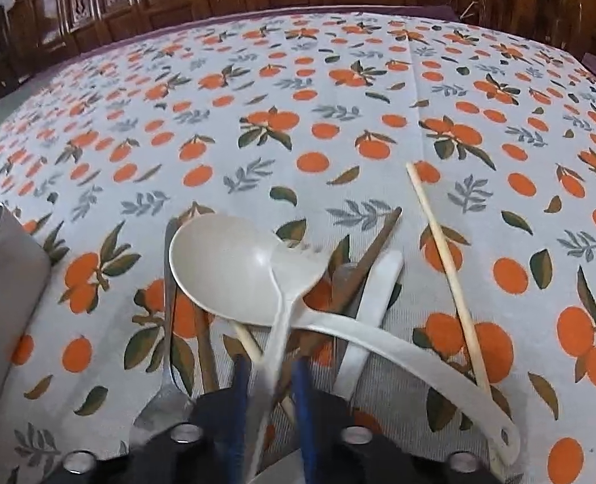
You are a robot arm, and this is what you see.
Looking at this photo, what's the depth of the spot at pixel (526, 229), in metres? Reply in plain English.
0.168 m from the camera.
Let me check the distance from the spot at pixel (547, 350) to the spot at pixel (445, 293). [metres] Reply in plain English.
Around 0.058 m, point to point.
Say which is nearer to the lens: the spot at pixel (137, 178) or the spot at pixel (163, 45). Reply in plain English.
The spot at pixel (137, 178) is nearer the lens.
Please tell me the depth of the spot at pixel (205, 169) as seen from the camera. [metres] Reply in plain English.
Roughly 0.229 m from the viewpoint.
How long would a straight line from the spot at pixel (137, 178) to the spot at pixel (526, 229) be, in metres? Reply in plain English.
Close to 0.259 m.
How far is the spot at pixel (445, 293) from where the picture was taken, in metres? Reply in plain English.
Roughly 0.150 m.
